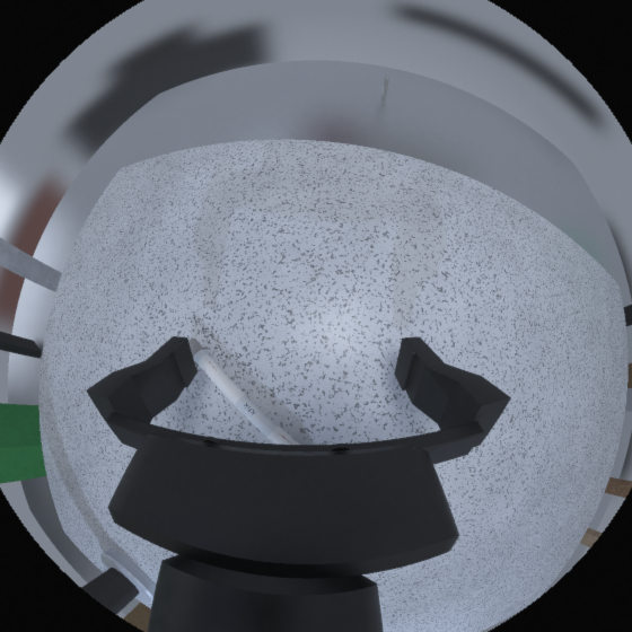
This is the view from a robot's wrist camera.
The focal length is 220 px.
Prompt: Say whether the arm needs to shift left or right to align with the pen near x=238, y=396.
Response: left

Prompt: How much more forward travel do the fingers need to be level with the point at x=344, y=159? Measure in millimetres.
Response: around 125 millimetres

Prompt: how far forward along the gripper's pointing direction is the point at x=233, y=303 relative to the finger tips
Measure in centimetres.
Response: around 4.3 centimetres

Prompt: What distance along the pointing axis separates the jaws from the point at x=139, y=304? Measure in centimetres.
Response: around 4.9 centimetres

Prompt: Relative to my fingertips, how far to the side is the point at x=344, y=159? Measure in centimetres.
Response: right 4.1 centimetres

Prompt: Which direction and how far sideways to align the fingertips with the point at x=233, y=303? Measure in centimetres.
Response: left 4.2 centimetres

